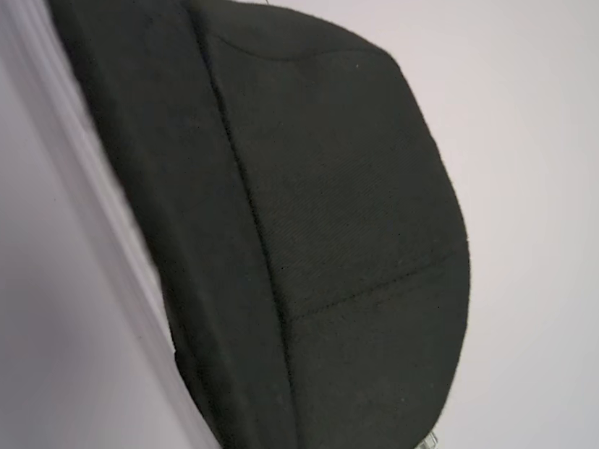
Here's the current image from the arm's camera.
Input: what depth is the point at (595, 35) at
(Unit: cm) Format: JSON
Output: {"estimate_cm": 60.2}
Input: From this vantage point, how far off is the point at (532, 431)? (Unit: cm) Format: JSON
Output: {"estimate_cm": 54.4}
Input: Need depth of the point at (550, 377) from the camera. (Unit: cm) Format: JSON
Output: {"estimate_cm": 55.1}
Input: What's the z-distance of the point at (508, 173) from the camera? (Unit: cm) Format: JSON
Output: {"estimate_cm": 56.3}
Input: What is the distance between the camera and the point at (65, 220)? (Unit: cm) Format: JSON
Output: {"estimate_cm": 49.9}
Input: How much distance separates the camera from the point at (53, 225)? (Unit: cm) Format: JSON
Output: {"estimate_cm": 49.6}
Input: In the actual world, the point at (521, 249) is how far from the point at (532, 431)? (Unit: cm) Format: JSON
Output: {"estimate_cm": 19.1}
